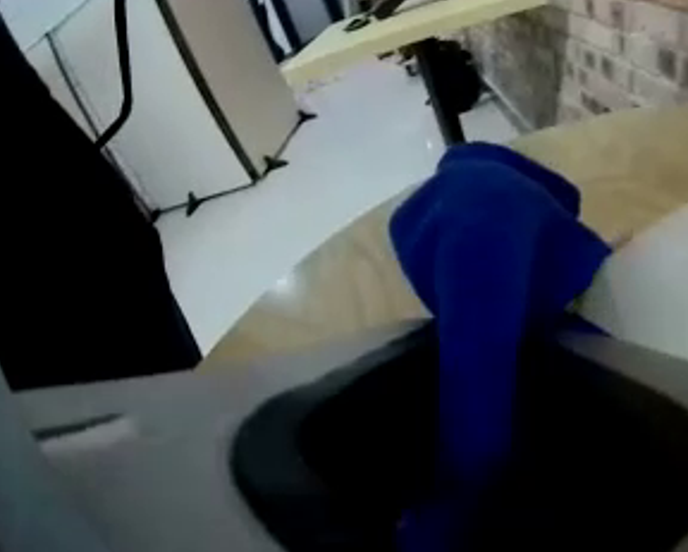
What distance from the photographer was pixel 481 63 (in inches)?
65.10

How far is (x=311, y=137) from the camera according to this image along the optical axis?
98.71 inches

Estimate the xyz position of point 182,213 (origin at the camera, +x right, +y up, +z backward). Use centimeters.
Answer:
(-110.7, 36.5, -255.4)

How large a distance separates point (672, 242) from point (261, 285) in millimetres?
1596

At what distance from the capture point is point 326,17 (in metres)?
4.840

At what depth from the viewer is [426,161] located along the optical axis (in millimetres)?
1650

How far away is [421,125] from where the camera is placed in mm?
1914

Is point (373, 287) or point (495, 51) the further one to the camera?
point (495, 51)

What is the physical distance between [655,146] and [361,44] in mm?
661

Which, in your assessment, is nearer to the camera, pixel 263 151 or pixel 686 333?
pixel 686 333

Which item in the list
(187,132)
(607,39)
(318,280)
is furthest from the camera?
(187,132)

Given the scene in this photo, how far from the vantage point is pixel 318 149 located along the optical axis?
7.522ft

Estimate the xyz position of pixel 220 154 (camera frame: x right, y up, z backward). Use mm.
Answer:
(-768, 680, -2183)

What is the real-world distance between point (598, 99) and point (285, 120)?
238.4 cm

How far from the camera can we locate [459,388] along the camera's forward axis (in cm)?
10.3

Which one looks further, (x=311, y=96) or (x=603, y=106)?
(x=311, y=96)

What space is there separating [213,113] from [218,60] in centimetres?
34.7

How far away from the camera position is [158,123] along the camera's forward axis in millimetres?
2115

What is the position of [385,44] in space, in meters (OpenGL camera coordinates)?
(0.059, 0.469, -0.647)

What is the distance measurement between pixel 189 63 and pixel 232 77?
0.346 meters

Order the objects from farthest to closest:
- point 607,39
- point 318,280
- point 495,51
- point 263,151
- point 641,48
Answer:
point 263,151, point 495,51, point 607,39, point 641,48, point 318,280

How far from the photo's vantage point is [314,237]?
1.665 metres
